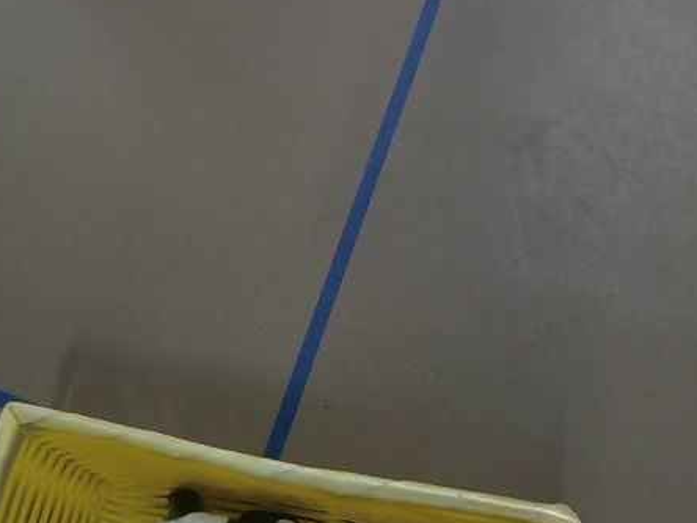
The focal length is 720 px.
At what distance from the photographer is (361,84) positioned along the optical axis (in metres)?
0.472

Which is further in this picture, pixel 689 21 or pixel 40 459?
pixel 689 21

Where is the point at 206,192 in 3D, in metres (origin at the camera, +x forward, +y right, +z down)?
(0.468, -0.092, -0.045)

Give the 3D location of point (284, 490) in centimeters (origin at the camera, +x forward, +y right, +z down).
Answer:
(36.8, -3.2, 11.5)

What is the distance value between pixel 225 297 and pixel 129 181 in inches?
4.18

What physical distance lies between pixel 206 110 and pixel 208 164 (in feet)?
0.128

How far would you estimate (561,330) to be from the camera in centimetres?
41.3

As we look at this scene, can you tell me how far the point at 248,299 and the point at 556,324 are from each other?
183mm

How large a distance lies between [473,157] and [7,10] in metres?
0.361

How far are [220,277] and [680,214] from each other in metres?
0.278

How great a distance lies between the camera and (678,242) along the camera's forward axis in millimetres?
416

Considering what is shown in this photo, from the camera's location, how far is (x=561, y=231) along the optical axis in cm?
42.8

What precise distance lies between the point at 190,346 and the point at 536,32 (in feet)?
0.972

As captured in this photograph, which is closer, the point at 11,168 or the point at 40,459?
the point at 40,459

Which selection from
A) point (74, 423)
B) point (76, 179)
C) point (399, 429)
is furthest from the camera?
point (76, 179)

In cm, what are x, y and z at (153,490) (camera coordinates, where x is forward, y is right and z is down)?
(41.7, -11.1, 13.0)

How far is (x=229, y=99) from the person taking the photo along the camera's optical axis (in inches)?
19.03

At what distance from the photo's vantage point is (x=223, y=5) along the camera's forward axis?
0.503 metres

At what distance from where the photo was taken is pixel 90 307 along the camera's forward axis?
1.508ft

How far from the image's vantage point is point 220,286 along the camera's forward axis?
1.479 feet

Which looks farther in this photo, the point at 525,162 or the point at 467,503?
the point at 525,162

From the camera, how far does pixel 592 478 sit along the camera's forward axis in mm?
391

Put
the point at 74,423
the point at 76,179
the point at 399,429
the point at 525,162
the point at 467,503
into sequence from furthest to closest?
the point at 76,179 > the point at 525,162 > the point at 399,429 > the point at 74,423 > the point at 467,503
